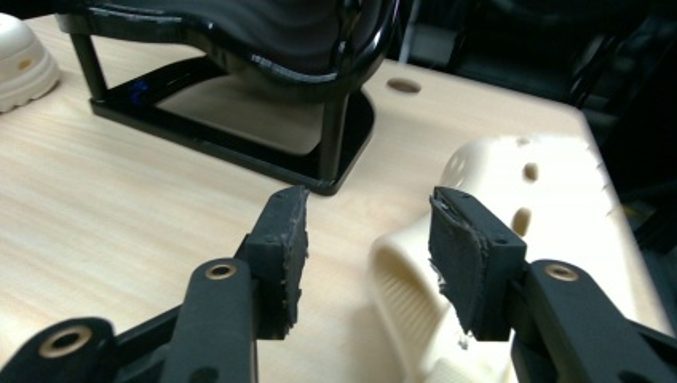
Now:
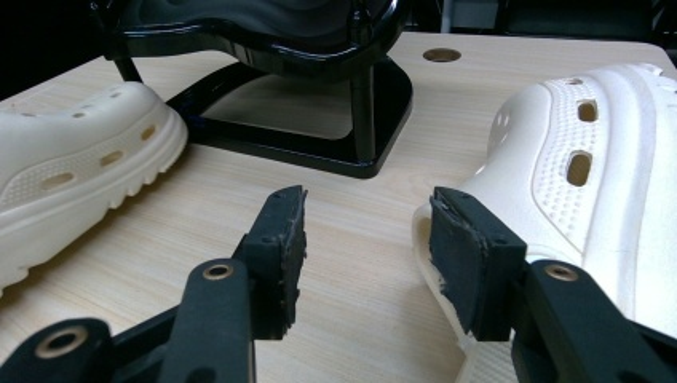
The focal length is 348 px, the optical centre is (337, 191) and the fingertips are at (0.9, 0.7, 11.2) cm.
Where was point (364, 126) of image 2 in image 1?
[331, 148]
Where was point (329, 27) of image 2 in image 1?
[311, 48]
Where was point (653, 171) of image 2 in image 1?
[579, 233]
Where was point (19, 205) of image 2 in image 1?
out of view
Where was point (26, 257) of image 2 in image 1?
out of view
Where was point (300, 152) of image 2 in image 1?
[262, 160]
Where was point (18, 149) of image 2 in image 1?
out of view
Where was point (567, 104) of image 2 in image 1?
[515, 162]
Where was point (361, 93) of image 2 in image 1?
[334, 117]
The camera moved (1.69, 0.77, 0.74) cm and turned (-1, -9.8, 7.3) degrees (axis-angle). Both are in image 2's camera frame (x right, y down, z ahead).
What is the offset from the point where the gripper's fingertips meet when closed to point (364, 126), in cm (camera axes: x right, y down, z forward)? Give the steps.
In image 1: (331, 148)
Lens distortion: small
Without the rotation = (331, 148) rotated by (1, 9.8, -7.3) degrees = (385, 139)
Shift in x = 385 − 364 = 21 px
Pixels from centre = 385 − 337 = 48 px
Depth = (focal length × move right − pixels from centre × move ahead) / shift = (348 × 1.69 − 48 × 0.74) / 21 = (588.12 − 35.52) / 21 = 552.6 / 21 = 26.3 cm
Right of the camera = (x − centre x) × depth / focal length = (364 − 337) × 26.3 / 348 = 2.0 cm
Down from the camera = (y − centre y) × depth / focal length = (126 − 191) × 26.3 / 348 = -4.9 cm
Offset = (right, down, depth) − fingertips = (2.0, -4.9, 26.3) − (0.9, 0.7, 11.2) = (1.1, -5.6, 15.1) cm
Between the fingers? no
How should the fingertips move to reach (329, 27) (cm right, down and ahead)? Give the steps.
In image 1: (311, 48)
Lens distortion: small
Without the rotation = (311, 48) rotated by (1, 9.8, -7.3) degrees = (352, 42)
Shift in x = 352 − 329 = 23 px
Pixels from centre = 352 − 337 = 15 px
Depth = (focal length × move right − pixels from centre × move ahead) / shift = (348 × 1.69 − 15 × 0.74) / 23 = (588.12 − 11.1) / 23 = 577.02 / 23 = 25.1 cm
Right of the camera = (x − centre x) × depth / focal length = (329 − 337) × 25.1 / 348 = -0.6 cm
Down from the camera = (y − centre y) × depth / focal length = (27 − 191) × 25.1 / 348 = -11.8 cm
Offset = (right, down, depth) − fingertips = (-0.6, -11.8, 25.1) − (0.9, 0.7, 11.2) = (-1.5, -12.5, 13.9) cm
Between the fingers? no
